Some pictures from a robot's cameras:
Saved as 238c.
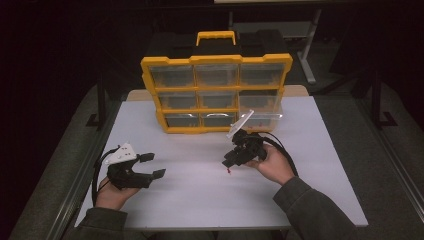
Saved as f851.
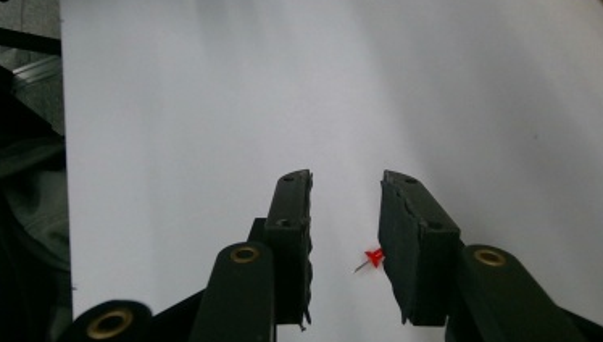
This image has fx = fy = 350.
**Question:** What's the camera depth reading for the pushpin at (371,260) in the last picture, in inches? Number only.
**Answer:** 6.5

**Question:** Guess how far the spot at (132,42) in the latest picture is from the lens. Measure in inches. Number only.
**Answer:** 9.8

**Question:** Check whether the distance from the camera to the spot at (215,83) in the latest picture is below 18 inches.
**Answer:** yes

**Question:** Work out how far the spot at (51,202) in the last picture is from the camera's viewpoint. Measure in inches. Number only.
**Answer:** 12.4

